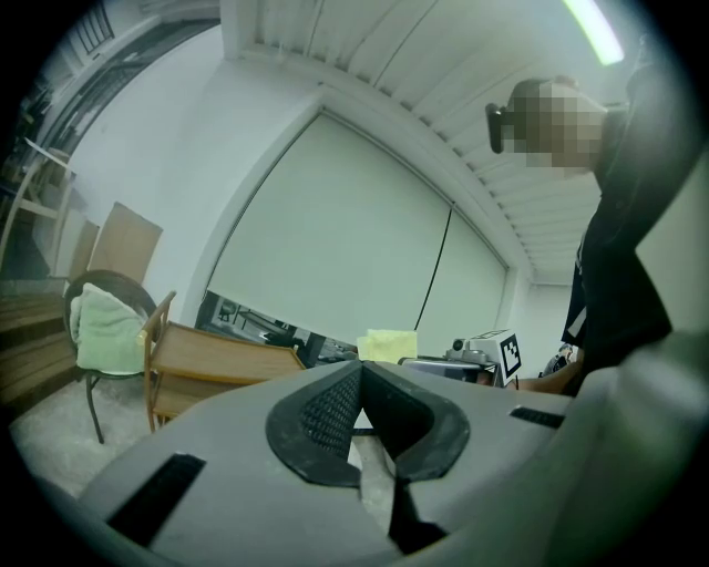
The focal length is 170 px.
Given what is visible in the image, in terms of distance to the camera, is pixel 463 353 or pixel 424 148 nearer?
pixel 463 353

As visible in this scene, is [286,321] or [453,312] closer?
[286,321]

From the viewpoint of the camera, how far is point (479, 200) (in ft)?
5.019

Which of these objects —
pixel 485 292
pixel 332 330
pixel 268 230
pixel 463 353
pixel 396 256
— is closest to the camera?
pixel 463 353

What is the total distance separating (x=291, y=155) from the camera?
1069 mm

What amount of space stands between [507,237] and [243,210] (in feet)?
9.618

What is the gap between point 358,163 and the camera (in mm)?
1266

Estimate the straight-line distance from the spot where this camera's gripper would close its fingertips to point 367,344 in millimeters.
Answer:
73

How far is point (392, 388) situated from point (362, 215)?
133.7 cm

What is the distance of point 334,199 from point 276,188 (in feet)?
1.420

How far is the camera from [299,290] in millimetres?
1117

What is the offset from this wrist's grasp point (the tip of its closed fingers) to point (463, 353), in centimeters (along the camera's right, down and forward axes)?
(15.3, 6.0, 10.9)

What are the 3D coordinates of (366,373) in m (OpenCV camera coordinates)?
(0.005, 0.059, 0.097)

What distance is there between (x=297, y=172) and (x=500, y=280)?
9.670 ft

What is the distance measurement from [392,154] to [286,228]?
47.89 inches

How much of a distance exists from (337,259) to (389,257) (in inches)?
17.51

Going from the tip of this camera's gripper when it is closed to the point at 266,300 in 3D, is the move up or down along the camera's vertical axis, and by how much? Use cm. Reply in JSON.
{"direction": "down", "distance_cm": 8.7}

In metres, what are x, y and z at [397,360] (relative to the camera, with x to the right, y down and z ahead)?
(0.046, 0.096, 0.183)

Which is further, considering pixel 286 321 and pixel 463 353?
pixel 286 321

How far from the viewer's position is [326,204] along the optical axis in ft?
3.859

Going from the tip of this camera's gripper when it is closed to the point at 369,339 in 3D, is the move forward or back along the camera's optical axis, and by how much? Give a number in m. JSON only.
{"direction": "forward", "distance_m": 0.072}

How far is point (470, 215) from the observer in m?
1.729

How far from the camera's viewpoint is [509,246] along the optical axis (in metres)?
1.858

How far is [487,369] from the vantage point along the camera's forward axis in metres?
0.179

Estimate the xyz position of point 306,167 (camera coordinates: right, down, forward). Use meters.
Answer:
(-0.401, -0.863, 1.114)

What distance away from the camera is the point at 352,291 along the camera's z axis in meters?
1.258

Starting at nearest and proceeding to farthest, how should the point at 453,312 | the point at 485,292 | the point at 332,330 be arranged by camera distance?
the point at 332,330 → the point at 453,312 → the point at 485,292
